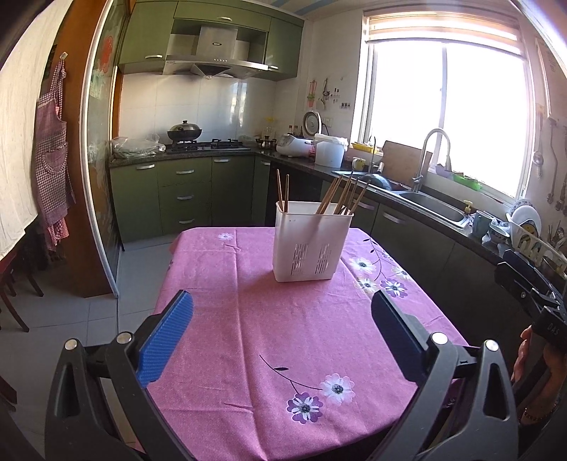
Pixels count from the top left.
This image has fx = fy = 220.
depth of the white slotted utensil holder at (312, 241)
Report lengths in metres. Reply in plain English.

That's 0.41 meters.

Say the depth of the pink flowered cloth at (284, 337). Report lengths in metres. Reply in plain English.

Its depth is about 0.32 meters.

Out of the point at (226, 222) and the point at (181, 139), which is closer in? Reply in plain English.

Closer: the point at (181, 139)

